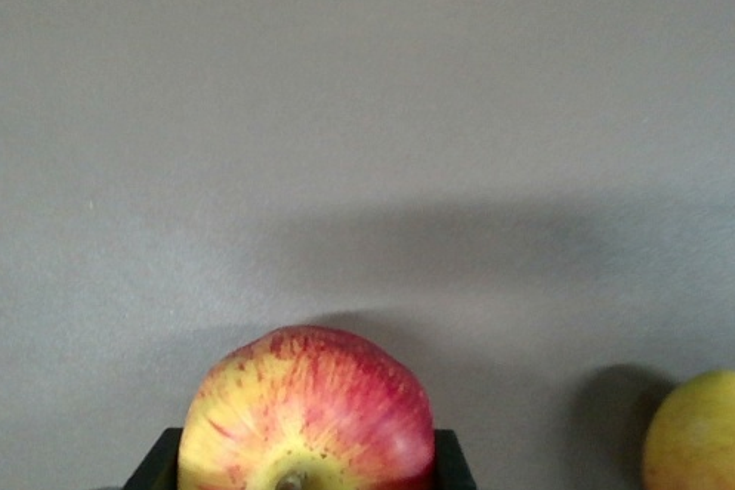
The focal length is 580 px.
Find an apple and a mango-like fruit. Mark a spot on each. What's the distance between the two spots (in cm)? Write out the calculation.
Apple: at (306, 467), depth ≈ 13.4 cm
Mango-like fruit: at (734, 489), depth ≈ 15.3 cm
Gap in the image plane ≈ 11.4 cm
Depth gap = 15.3 - 13.4 = 1.9 cm
Total distance = √(gap in the image plane² + depth gap²) = √(11.4² + 1.9²) = 11.6 cm
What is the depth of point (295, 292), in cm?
20.4
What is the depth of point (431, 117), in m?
0.203
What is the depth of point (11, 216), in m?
0.209
